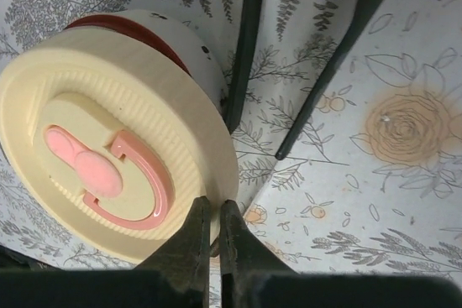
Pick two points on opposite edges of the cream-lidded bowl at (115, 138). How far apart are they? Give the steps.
Physical size ≈ 12.1 cm
Edges: (30, 191), (219, 68)
Size in pixels = √((219 − 30)² + (191 − 68)²) = 225 px
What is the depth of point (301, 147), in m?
0.223
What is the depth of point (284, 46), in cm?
19.9
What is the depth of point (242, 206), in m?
0.265
